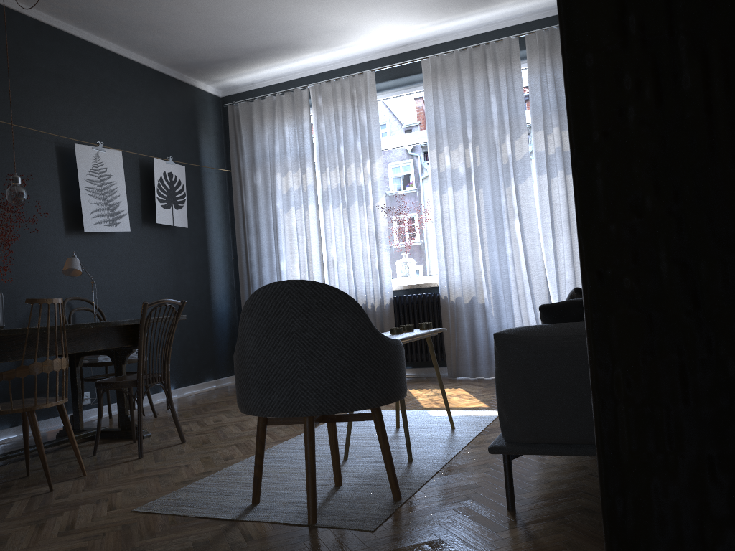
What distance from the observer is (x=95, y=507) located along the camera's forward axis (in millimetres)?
2488

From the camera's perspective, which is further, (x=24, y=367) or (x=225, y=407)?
(x=225, y=407)

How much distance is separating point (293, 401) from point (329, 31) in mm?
4084

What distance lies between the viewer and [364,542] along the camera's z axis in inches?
75.3

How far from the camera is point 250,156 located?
6.24 metres

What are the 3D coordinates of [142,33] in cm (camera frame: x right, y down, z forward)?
(-180, -202, 510)

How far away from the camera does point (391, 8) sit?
500 centimetres

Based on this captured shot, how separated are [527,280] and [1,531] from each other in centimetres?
401

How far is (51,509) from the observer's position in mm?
2508

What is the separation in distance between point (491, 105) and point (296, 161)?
1.91 meters

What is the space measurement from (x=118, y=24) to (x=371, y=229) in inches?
102

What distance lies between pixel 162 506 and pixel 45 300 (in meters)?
1.12

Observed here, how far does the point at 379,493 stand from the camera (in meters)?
2.37

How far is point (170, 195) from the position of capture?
5.61m

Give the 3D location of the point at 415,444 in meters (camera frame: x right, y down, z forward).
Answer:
(0.23, 0.78, 3.11)

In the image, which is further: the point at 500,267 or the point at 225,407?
the point at 500,267

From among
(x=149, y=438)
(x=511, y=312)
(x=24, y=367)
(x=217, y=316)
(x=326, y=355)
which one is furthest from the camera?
(x=217, y=316)

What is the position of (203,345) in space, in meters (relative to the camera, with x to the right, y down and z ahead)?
(-1.55, 0.57, 6.02)

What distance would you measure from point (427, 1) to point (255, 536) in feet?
14.0

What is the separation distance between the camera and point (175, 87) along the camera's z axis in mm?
5961

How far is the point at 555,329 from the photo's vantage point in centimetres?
200

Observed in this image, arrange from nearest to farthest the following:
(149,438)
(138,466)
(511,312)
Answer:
(138,466), (149,438), (511,312)

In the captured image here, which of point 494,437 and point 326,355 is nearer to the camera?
point 326,355
